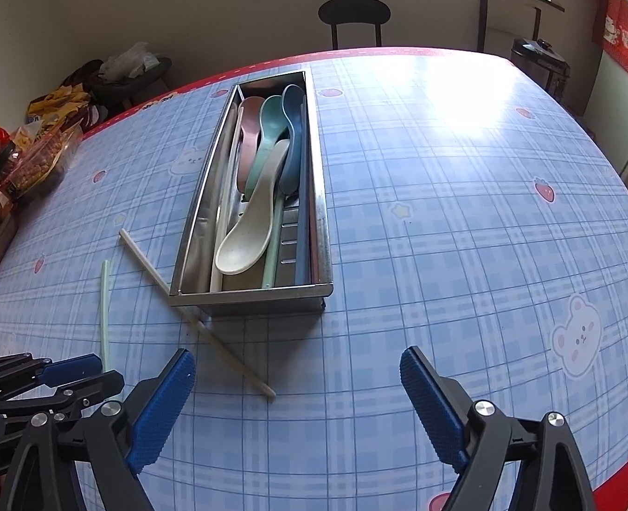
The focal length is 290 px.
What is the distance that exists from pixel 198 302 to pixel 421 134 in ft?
0.844

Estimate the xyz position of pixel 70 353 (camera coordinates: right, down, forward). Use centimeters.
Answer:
(-23.1, 9.1, 18.5)

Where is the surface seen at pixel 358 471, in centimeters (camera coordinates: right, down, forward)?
(2.7, 12.1, 12.6)

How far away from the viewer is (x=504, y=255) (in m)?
0.181

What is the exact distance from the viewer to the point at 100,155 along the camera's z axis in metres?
0.369

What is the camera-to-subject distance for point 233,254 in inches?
7.59

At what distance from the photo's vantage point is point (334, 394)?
0.153 meters

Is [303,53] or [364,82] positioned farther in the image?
[303,53]

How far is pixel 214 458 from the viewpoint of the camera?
137 mm

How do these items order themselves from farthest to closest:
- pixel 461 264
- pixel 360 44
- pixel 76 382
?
pixel 360 44 → pixel 461 264 → pixel 76 382

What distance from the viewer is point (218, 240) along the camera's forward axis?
211mm

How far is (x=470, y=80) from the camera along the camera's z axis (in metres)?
0.324

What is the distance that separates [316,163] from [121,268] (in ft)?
0.661

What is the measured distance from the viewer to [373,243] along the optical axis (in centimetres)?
20.2

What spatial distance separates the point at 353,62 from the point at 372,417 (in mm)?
465

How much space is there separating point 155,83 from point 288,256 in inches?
47.18

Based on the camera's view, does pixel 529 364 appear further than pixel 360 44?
No

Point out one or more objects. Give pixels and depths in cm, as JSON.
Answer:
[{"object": "metal tray", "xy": [250, 298], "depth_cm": 14.9}]
